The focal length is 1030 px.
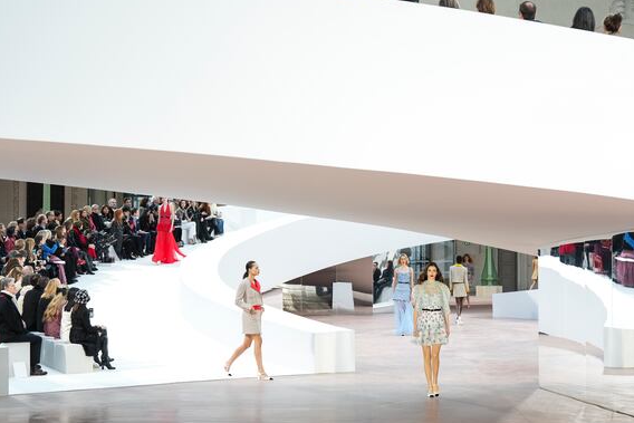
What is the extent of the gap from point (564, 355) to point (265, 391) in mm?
3832

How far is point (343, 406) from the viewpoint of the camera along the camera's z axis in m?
11.6

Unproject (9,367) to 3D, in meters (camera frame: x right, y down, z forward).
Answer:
(-4.12, 2.09, 13.76)

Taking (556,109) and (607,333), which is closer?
(556,109)

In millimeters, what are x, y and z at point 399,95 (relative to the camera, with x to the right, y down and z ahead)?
(625, -885, 7843)

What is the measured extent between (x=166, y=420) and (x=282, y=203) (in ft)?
8.68

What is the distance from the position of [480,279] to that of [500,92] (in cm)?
3294

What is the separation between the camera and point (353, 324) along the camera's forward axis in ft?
81.6

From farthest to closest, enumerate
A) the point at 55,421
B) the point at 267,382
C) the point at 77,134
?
the point at 267,382, the point at 55,421, the point at 77,134

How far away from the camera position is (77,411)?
1128 cm

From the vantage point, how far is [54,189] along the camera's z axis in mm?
33349

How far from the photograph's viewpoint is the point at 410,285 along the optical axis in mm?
20410

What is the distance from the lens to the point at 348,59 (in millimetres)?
7733

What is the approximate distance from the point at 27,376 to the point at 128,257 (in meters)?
10.6

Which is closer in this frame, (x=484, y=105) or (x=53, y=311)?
(x=484, y=105)

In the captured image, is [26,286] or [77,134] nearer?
[77,134]

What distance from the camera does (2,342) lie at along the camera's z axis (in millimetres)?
13710

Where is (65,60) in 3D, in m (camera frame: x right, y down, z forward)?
(-1.80, -1.08, 7.35)

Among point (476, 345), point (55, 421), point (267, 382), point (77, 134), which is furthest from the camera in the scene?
point (476, 345)

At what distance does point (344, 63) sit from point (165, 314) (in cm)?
1202

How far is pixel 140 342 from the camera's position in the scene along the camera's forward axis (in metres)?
17.0

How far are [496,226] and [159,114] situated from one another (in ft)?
17.6

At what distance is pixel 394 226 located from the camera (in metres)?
13.8
